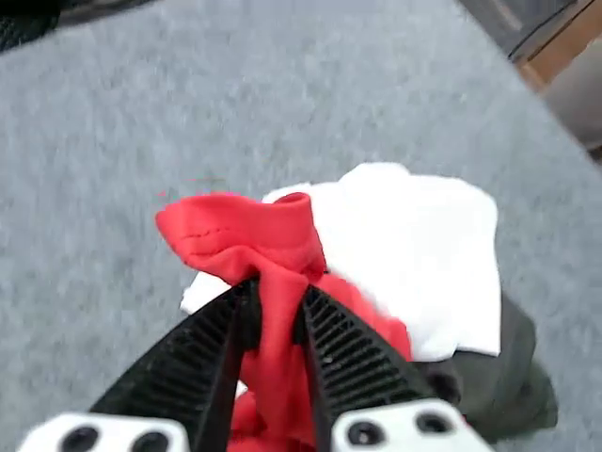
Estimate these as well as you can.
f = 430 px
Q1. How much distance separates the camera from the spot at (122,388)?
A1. about 8.4 cm

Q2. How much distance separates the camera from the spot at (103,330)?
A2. about 28.6 cm

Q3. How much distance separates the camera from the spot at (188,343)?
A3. about 9.7 cm

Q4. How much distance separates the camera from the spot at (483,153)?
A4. about 35.4 cm

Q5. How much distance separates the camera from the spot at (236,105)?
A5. about 36.0 cm

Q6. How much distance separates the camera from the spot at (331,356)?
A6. about 9.4 cm

